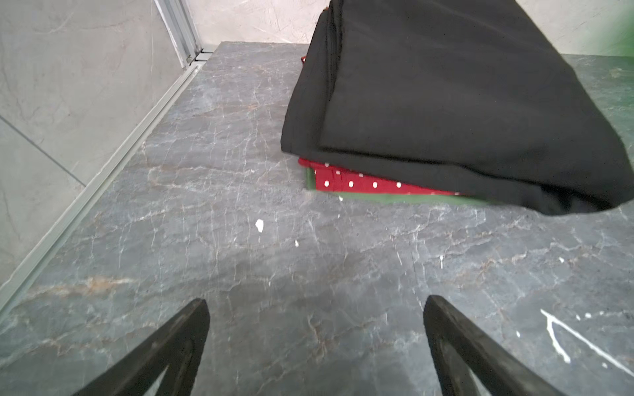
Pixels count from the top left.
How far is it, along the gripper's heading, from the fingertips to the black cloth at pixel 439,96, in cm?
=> 8.7
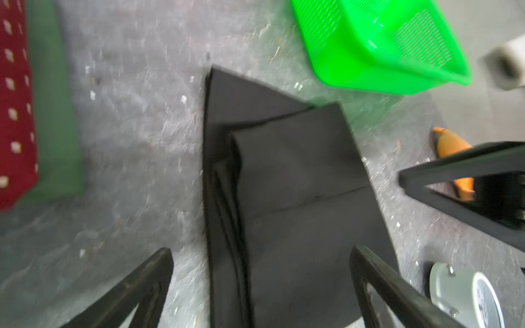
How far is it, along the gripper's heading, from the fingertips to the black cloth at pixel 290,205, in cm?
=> 8.1
